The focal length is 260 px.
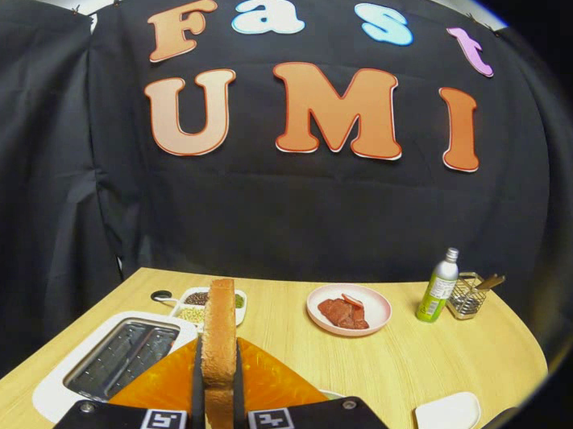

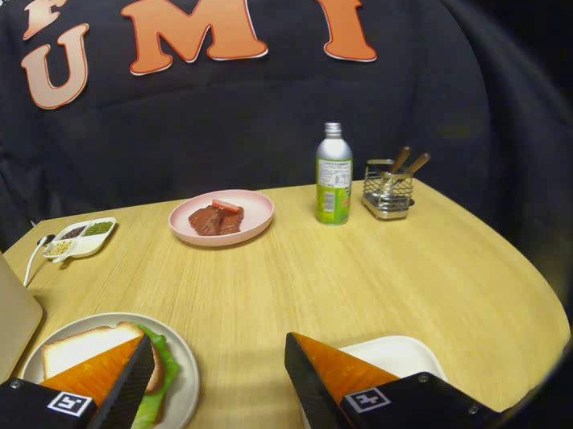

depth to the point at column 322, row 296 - 32.2 centimeters
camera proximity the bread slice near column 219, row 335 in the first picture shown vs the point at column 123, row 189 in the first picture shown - the bread slice near column 219, row 335 in the first picture shown
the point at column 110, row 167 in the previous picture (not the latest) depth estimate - 79.4 centimeters
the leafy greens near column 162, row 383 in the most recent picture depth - 16.5 centimeters
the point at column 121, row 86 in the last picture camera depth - 55.9 centimeters
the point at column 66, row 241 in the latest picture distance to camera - 42.1 centimeters
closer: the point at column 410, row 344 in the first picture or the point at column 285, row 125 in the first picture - the point at column 410, row 344 in the first picture
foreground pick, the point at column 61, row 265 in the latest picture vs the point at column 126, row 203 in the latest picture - the point at column 61, row 265 in the latest picture
